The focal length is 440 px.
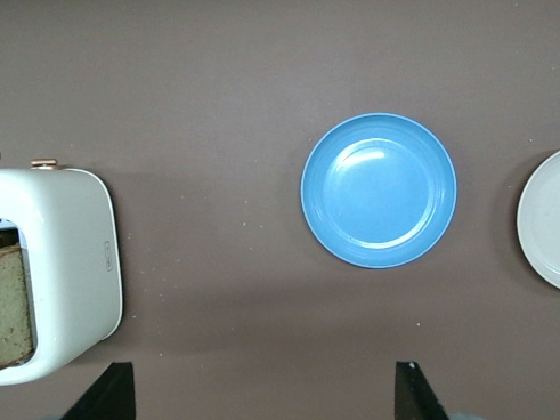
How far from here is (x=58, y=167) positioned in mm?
581

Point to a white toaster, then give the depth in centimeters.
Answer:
(67, 267), 47.2 centimeters

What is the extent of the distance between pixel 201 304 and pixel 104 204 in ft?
0.599

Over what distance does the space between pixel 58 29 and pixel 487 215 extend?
62.8 cm

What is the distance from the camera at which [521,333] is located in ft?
1.905

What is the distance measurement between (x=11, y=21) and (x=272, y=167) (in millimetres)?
406

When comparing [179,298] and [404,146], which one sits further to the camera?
[179,298]

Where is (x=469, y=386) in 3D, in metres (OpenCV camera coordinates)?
(0.256, 0.239, 0.590)

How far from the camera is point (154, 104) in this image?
0.597 meters

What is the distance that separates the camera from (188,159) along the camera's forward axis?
0.598 metres

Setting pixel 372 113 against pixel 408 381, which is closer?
pixel 408 381

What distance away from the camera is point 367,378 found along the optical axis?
59.8cm

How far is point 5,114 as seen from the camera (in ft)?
2.005

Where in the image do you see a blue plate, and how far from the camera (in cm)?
[380,191], 57.7 cm

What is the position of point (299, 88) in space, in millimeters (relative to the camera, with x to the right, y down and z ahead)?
(26, -161, 584)

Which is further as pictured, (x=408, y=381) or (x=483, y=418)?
(x=483, y=418)

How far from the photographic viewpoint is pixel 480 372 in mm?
588

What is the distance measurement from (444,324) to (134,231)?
43.8 cm

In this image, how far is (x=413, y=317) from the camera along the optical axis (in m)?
0.590
